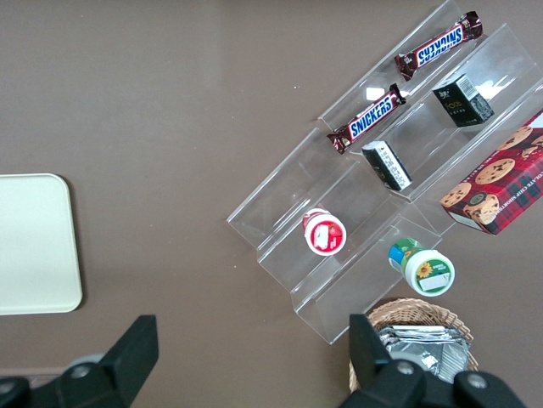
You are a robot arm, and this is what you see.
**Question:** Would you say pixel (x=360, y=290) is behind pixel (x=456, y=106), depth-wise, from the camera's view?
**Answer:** yes

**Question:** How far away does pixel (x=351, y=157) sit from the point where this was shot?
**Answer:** About 58.2 centimeters from the camera.

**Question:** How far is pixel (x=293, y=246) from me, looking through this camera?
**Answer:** Its depth is about 58.5 centimeters.

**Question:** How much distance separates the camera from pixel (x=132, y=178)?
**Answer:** About 58.7 centimeters.

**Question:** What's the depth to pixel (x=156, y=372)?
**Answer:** It's roughly 65.4 centimeters from the lens.

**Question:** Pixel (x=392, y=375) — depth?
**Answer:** Estimated at 9.7 centimeters.

